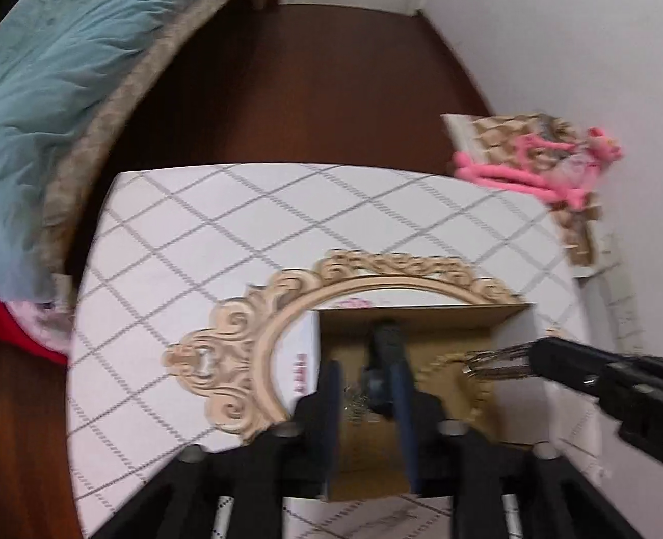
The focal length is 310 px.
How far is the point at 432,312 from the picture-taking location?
211mm

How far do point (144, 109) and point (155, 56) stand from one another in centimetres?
66.8

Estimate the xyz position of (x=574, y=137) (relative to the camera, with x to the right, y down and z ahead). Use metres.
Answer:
(0.658, -0.384, 0.619)

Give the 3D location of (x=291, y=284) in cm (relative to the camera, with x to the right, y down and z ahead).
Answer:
(-3.6, 1.3, 27.6)

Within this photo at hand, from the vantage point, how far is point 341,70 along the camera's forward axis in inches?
46.71

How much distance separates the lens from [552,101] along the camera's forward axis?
71.0cm

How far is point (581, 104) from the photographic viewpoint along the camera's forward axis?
1.939 feet

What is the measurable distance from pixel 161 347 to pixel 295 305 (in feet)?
0.418

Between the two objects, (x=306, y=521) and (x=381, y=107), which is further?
(x=381, y=107)

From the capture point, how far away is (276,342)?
254mm

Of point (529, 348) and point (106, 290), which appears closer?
point (529, 348)

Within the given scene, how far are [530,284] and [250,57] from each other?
58.14 inches

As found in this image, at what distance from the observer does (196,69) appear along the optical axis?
1.124 meters

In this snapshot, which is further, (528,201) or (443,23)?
(443,23)

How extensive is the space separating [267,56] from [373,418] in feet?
4.979

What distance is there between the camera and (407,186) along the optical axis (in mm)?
337

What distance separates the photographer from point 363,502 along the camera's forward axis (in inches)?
7.93
